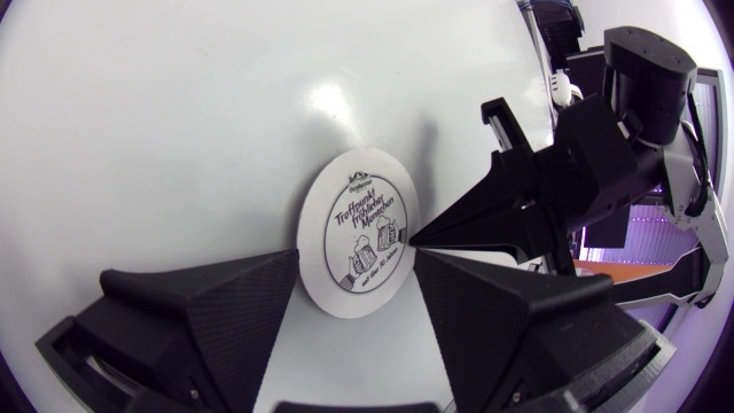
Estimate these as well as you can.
* **the spot at 364,14 depth estimate:** 15.3 centimetres.
* **the spot at 320,52 depth estimate:** 13.3 centimetres.
* **the spot at 506,24 depth estimate:** 39.3 centimetres.
* **the spot at 266,387 depth estimate:** 11.1 centimetres.
* **the spot at 438,366 depth estimate:** 22.7 centimetres.
* **the spot at 375,359 depth estimate:** 16.5 centimetres.
* **distance between the spot at 438,366 and the spot at 320,52:** 31.1 centimetres.
